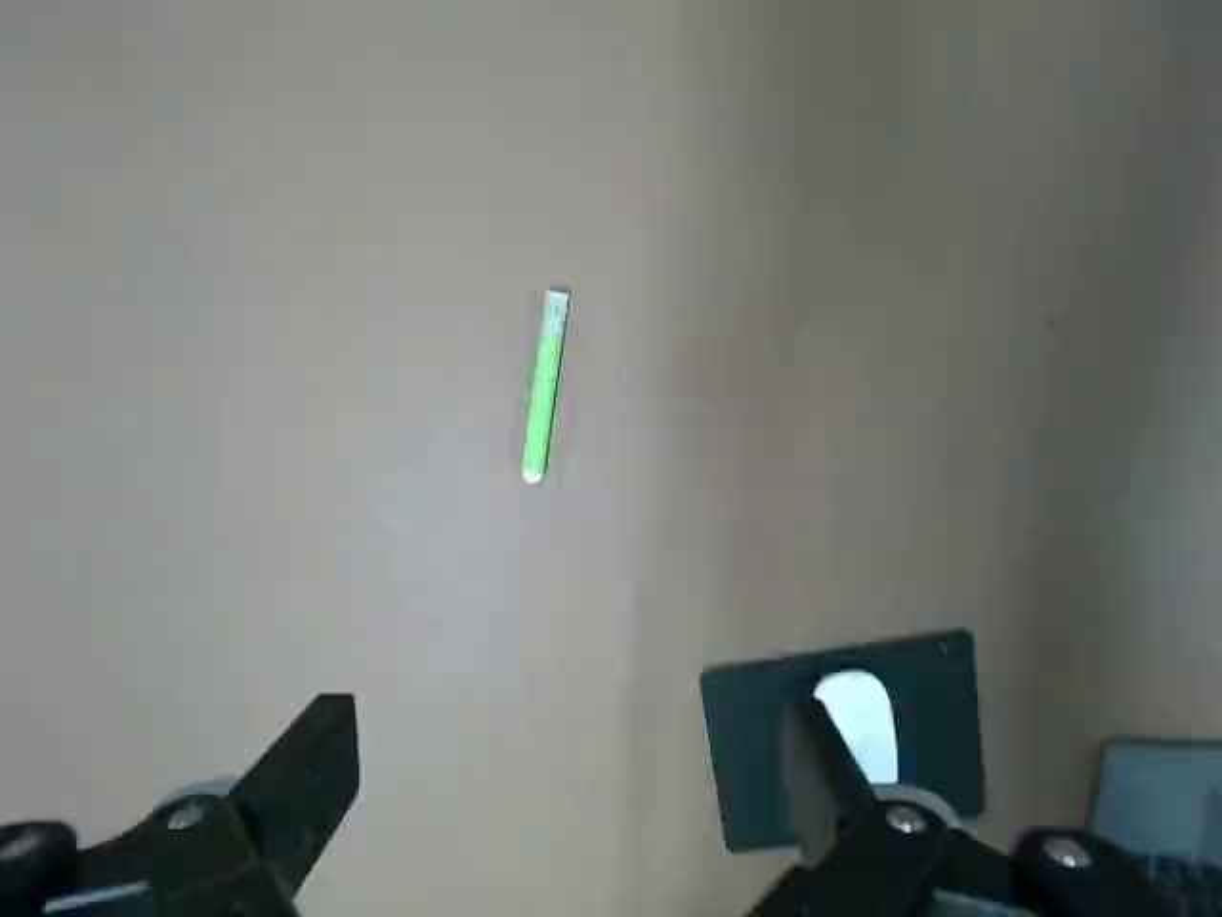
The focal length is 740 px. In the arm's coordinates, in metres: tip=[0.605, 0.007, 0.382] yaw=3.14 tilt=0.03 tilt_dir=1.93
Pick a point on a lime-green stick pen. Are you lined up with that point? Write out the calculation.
Lime-green stick pen: pixel (541, 415)
Spot straight below the gripper: (606, 457)
Gap right in the image ≈ -0.045 m
Gap up in the image ≈ 0.030 m
Image right, in the arm's axes = (cos(yaw), sin(yaw)) = (cos(3.14), sin(3.14)) = (-1.000, 0.002)
Image up, in the arm's axes = (-sin(yaw), cos(yaw)) = (-0.002, -1.000)
Move = gap right · image right + gap up · image up = -0.045 · (-1.000, 0.002) + 0.030 · (-0.002, -1.000) = (0.045, -0.030) m
Goal = tip + move = (0.605, 0.007) + (0.045, -0.030) = (0.650, -0.023) m
Distance to move = √(0.045² + (-0.030)²) = 0.054 m
Lined up (within 0.02 m)? 0.054 ≥ 0.02, so no
